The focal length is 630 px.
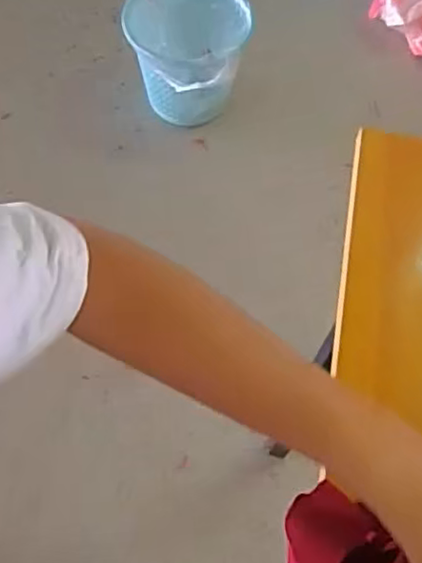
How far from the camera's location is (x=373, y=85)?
1636 mm

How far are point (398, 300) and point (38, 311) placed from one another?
13.55 inches

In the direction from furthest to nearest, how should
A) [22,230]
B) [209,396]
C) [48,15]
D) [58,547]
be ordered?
[48,15] → [58,547] → [209,396] → [22,230]

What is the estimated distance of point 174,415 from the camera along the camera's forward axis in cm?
115.6

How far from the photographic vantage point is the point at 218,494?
111.1 cm

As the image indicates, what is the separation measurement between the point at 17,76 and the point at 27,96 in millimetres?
61

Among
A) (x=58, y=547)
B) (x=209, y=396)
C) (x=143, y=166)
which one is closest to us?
(x=209, y=396)

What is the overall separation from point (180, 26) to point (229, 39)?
0.115 m

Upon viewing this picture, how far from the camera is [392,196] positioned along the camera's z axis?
54.9cm

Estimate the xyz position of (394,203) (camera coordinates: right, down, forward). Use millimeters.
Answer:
(163, -70, 551)

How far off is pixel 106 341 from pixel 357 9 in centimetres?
150.0

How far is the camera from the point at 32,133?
4.706 ft

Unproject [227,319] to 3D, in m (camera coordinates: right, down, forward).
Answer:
(0.009, 0.020, 0.370)

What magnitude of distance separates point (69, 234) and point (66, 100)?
3.782ft

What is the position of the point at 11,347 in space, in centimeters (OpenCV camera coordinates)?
(-10.7, 3.4, 34.9)

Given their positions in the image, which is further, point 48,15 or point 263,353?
point 48,15

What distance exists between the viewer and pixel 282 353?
0.370m

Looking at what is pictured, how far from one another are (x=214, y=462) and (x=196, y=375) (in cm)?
79.3

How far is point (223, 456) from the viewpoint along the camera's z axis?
1135 mm

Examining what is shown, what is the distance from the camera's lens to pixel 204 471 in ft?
3.704

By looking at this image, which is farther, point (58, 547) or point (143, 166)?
point (143, 166)

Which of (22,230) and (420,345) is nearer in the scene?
(22,230)

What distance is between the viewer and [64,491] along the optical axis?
3.500 ft
